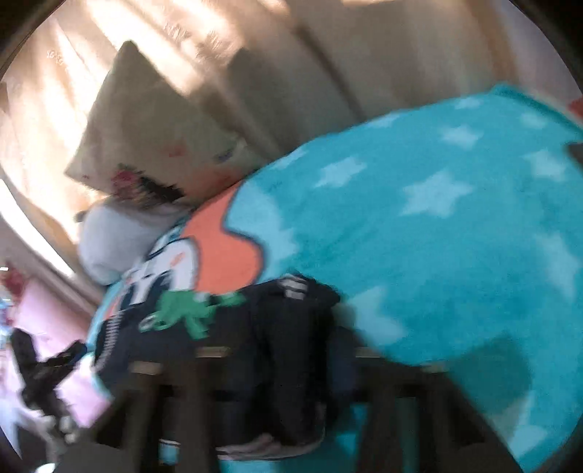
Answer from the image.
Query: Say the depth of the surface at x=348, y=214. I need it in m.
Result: Looks like 0.181 m.
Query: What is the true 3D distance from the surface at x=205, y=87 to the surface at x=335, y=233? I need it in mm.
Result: I get 294 mm.
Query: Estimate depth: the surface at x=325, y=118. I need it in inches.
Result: Around 11.8 in.
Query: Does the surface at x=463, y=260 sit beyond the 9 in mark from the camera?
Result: No.
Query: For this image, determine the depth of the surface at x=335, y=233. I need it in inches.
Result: Its depth is about 6.9 in.
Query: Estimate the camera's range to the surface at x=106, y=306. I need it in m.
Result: It's about 0.441 m away.
